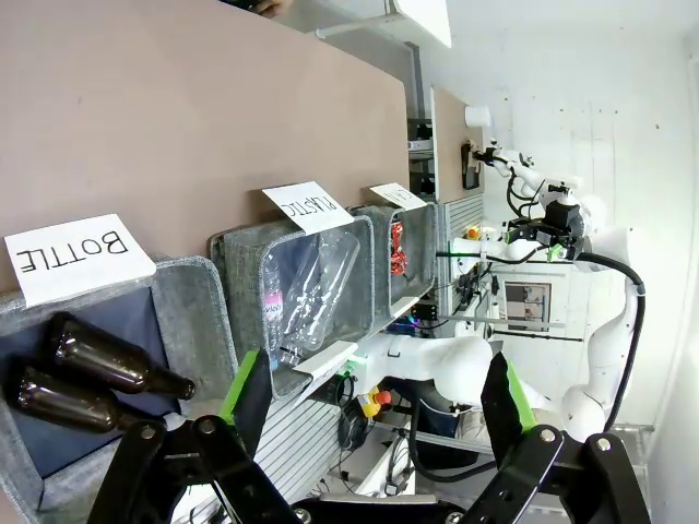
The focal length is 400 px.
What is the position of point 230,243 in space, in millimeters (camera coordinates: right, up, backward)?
(-150, 30, -486)

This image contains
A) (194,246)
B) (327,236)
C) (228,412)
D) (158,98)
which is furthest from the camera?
(327,236)

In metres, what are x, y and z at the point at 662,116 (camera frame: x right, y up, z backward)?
(2.869, 1.389, -2.615)

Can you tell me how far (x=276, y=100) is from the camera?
592 mm

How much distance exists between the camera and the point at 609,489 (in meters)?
0.070

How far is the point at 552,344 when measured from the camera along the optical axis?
388.3 centimetres

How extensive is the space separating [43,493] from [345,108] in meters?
0.814

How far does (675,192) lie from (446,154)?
263.5cm

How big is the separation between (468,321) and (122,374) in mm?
2221

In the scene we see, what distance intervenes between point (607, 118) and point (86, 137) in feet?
12.688

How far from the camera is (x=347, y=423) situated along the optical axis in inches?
44.27

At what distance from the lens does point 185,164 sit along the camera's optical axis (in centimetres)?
45.8

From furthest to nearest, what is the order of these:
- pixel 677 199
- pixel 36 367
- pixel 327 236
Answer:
pixel 677 199 > pixel 327 236 > pixel 36 367

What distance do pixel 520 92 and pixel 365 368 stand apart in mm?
3308

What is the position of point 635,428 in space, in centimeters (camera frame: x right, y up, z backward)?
(325.6, -183.2, -340.7)

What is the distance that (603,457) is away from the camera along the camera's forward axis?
0.263 ft

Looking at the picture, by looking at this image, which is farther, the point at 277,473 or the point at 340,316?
the point at 277,473

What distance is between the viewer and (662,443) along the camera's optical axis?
3020 mm

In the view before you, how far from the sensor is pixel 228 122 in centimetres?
51.2

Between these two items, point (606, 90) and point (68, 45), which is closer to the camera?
point (68, 45)

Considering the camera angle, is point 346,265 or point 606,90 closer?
point 346,265

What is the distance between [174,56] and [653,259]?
405.8 cm

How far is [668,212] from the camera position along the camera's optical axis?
9.222 feet
